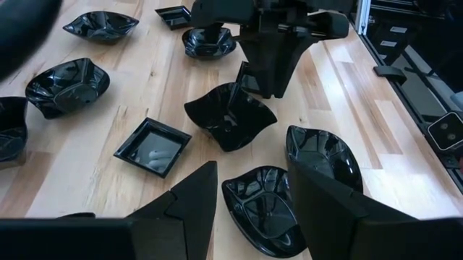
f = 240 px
> If every pixel's x were replaced by width minus x, which side would the angular black plate at (152, 149) land on, right or left?
Right
> After turning this image 90 degrees to the left, is the angular black plate at (152, 149) in the top or bottom half?
Bottom
